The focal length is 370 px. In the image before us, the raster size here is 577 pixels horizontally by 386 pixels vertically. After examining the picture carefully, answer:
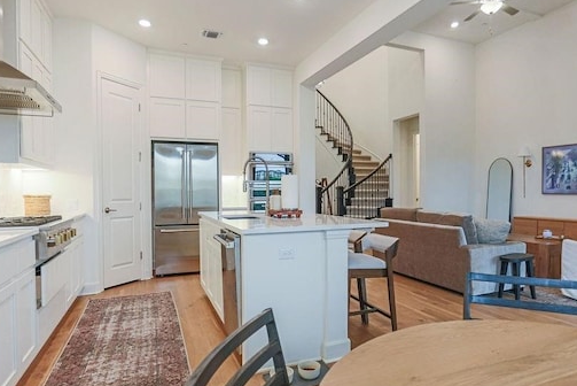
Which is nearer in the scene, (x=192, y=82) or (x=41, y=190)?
(x=41, y=190)

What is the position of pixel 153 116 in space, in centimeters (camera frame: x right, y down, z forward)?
(-191, -107, 532)

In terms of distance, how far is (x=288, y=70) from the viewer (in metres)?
6.13

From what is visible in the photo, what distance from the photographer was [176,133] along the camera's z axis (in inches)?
213

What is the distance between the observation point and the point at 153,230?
5231 mm

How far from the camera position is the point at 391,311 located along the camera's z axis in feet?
9.78

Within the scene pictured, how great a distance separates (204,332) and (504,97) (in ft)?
21.6

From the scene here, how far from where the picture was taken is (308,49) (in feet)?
17.6

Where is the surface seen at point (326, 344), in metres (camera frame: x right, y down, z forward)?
(0.27, 1.08, 2.60)

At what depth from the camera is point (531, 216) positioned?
6.29m

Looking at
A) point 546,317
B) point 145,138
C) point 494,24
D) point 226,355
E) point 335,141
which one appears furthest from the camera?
point 335,141

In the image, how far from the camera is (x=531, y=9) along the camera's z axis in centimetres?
592

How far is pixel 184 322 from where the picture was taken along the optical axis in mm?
3455

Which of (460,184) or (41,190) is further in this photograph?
(460,184)

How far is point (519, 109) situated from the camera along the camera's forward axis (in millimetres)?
6523

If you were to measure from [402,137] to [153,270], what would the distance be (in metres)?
5.62

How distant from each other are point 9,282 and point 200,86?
4062mm

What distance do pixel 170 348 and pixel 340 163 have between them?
694 centimetres

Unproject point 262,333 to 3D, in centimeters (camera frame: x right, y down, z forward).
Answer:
(-18, 97, 252)

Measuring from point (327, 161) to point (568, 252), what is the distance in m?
5.84

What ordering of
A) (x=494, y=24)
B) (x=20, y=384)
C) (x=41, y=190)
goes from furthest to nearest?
1. (x=494, y=24)
2. (x=41, y=190)
3. (x=20, y=384)

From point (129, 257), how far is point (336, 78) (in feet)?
24.6

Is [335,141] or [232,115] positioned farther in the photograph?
[335,141]
